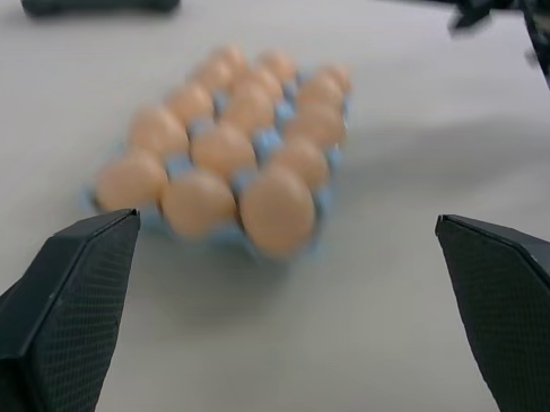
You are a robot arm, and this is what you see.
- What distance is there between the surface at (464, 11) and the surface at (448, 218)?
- 12.9 inches
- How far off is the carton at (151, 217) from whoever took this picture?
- 9.8 inches
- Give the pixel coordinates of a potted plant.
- No potted plant in view, so I can't say.
